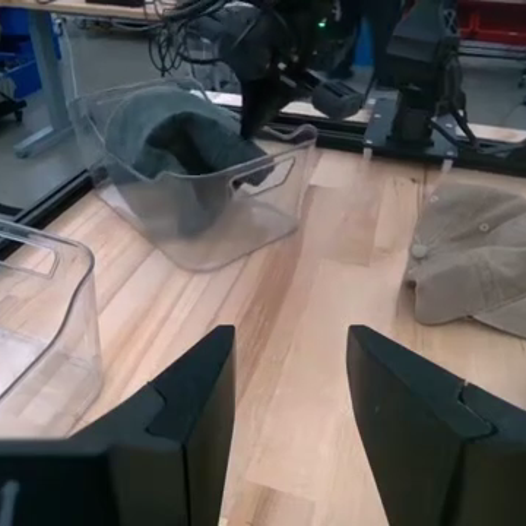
[request] Relative to the beige hat, is steering to the right a move toward or away from it?
[reply] toward
[request] Which direction, right or left, in the camera's frame, would you tell someone to slide the beige hat so it sits level with the gripper side to side?
[reply] left
